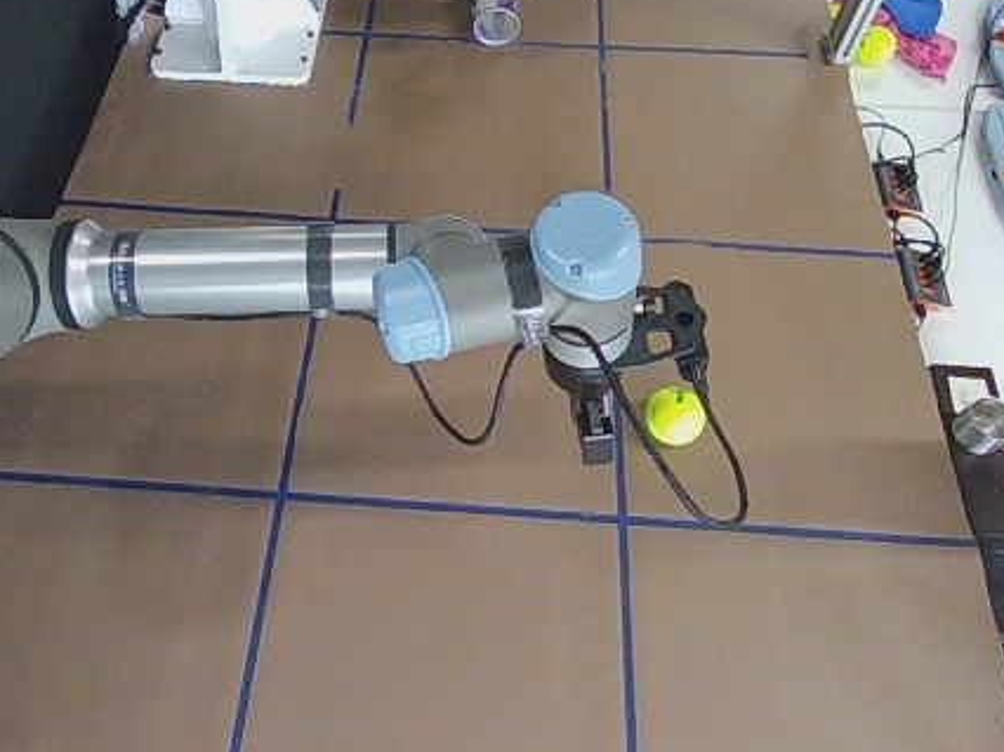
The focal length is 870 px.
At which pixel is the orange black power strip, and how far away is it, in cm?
(922, 265), 128.6 cm
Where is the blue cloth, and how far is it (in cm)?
(913, 3), 165.8 cm
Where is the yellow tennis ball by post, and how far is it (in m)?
(877, 43), 1.544 m
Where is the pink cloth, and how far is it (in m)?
(934, 55), 1.571 m
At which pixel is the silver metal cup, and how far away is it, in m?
(981, 425), 1.080 m
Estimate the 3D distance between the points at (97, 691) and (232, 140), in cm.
76.6
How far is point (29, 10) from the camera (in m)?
1.310
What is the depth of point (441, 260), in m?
0.623
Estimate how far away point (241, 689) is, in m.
0.907
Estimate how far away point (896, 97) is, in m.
1.540
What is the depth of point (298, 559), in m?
0.979
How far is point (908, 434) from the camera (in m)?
1.063
